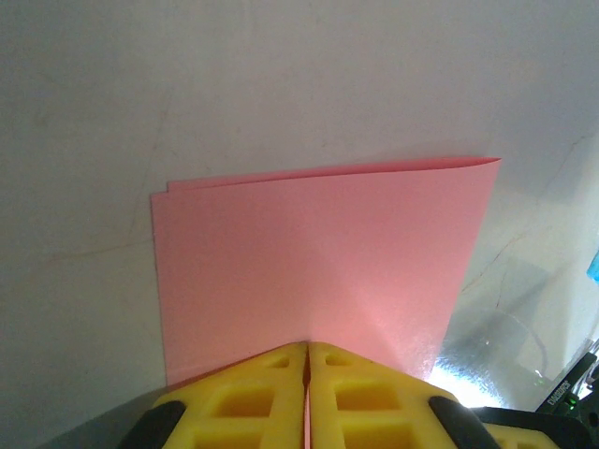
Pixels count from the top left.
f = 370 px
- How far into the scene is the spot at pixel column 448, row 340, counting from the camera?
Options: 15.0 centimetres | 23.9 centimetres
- 15.0 centimetres
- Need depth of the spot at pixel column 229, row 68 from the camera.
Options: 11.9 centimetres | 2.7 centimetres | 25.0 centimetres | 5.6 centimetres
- 5.6 centimetres
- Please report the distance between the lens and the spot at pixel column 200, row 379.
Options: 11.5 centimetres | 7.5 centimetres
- 7.5 centimetres
